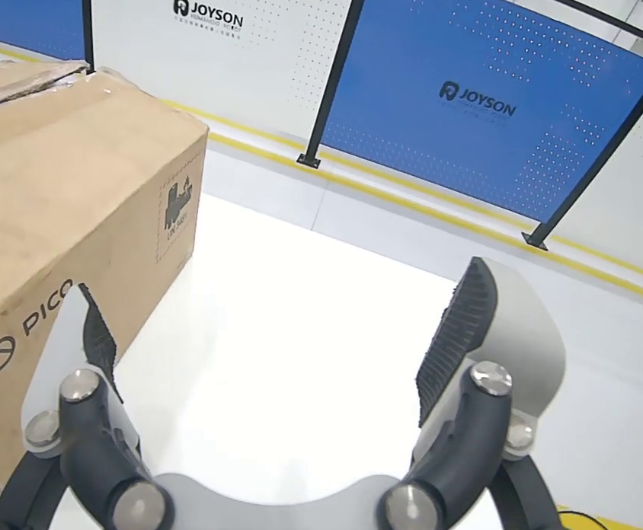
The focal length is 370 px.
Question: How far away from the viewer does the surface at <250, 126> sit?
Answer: From the viewpoint of this photo, the surface at <250, 126> is 2.173 meters away.

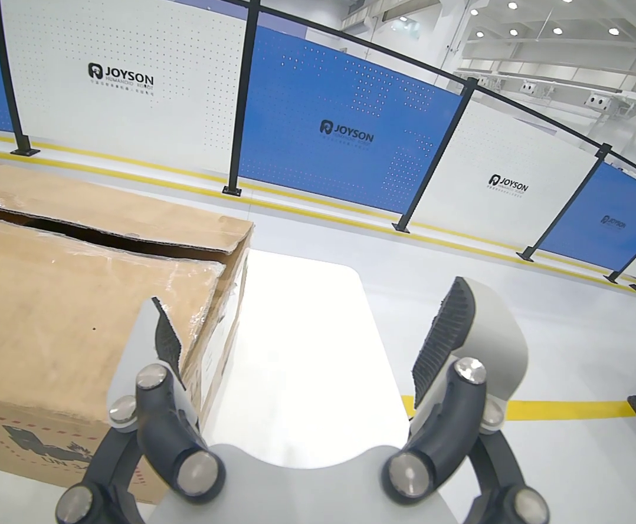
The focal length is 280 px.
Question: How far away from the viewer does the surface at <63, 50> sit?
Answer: From the viewpoint of this photo, the surface at <63, 50> is 1.559 meters away.

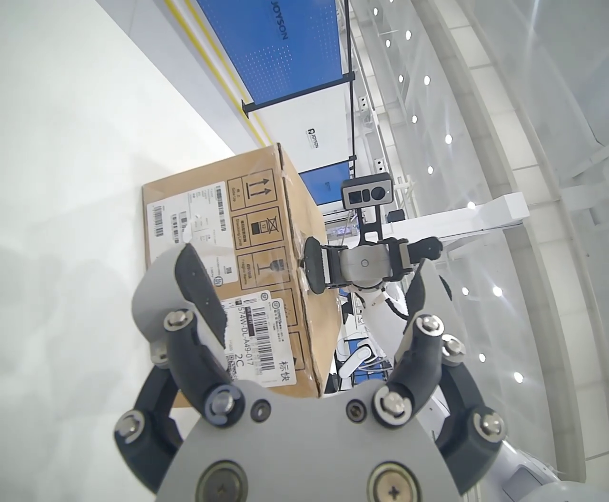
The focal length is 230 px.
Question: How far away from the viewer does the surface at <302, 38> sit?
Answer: From the viewpoint of this photo, the surface at <302, 38> is 1.691 meters away.

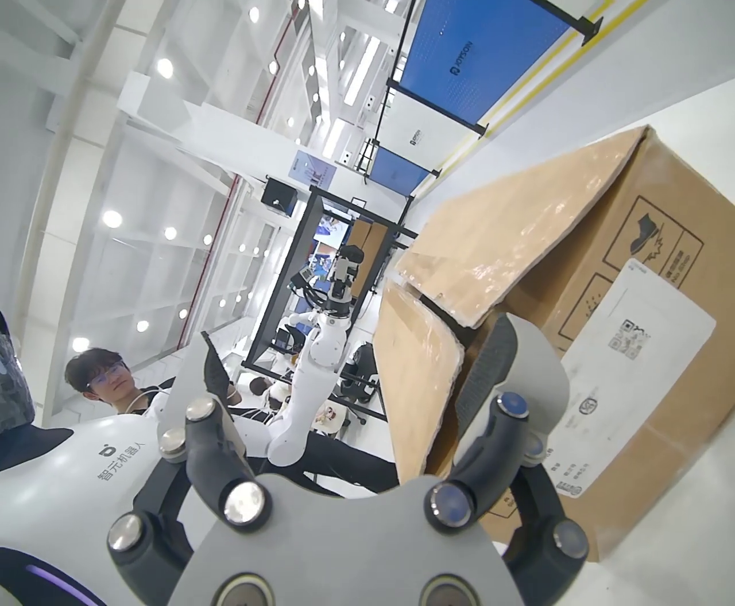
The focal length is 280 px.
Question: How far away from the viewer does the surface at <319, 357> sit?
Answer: From the viewpoint of this photo, the surface at <319, 357> is 0.649 meters away.

